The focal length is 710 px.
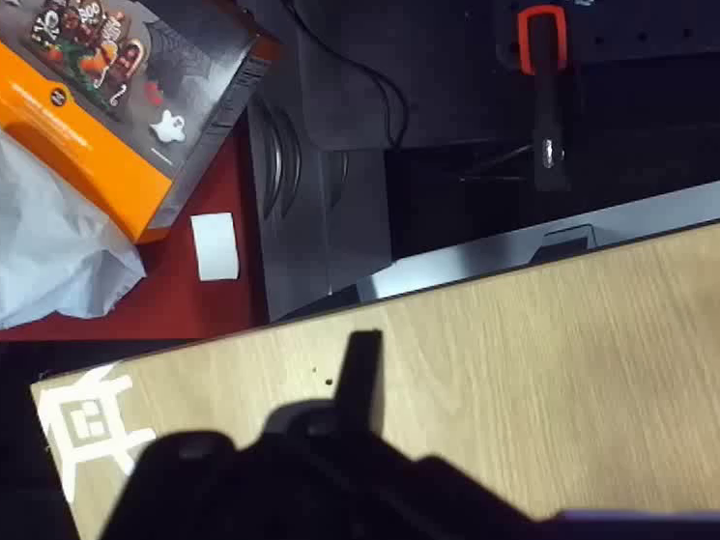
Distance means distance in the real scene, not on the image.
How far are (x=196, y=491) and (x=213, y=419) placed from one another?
1.773 ft

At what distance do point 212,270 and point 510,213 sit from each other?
24.65 inches

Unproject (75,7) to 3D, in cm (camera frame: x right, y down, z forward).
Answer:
(-26.6, -24.9, 71.2)

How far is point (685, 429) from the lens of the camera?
48.5cm

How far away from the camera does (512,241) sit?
4.057 feet

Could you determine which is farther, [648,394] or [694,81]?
[648,394]

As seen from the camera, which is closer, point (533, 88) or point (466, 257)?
point (533, 88)

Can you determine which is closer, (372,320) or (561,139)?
(561,139)

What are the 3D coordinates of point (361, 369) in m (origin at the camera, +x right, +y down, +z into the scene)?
(0.001, 0.019, 0.136)

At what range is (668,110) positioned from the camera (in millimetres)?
425

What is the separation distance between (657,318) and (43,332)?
2.466 feet

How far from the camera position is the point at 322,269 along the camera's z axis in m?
1.026

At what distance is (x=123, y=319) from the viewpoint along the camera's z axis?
2.924ft

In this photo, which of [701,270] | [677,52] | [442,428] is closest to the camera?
[677,52]

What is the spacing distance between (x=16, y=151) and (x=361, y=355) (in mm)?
713

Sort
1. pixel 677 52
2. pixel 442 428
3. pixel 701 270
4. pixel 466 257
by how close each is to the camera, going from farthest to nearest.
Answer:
1. pixel 466 257
2. pixel 442 428
3. pixel 701 270
4. pixel 677 52

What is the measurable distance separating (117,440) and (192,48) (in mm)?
364

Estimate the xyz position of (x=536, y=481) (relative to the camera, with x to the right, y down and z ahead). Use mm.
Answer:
(136, 163, 532)

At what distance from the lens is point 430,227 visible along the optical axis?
4.337ft

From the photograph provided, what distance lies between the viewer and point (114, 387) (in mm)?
652

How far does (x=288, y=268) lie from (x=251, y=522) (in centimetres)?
81.1

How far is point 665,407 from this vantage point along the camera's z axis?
0.487 metres

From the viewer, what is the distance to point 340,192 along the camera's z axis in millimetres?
1096
